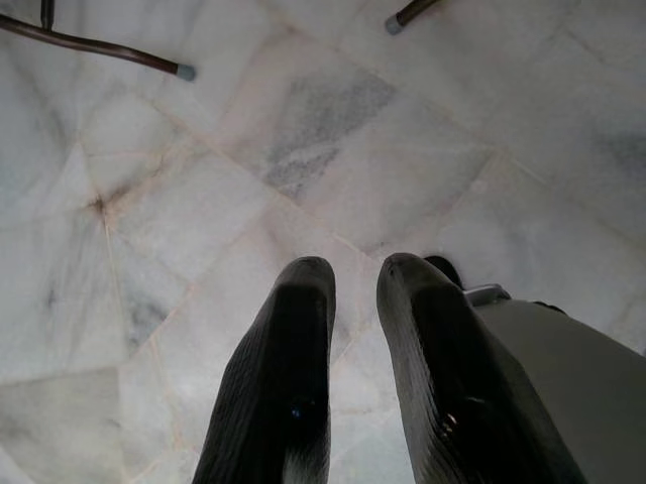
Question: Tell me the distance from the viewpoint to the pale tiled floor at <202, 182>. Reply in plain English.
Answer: Somewhere near 75.2 cm.

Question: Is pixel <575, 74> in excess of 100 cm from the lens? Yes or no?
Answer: no

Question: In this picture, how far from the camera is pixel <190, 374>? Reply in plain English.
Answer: Maybe 73.9 cm.

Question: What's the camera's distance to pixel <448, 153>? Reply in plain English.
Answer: The camera is 64.9 cm from pixel <448, 153>.

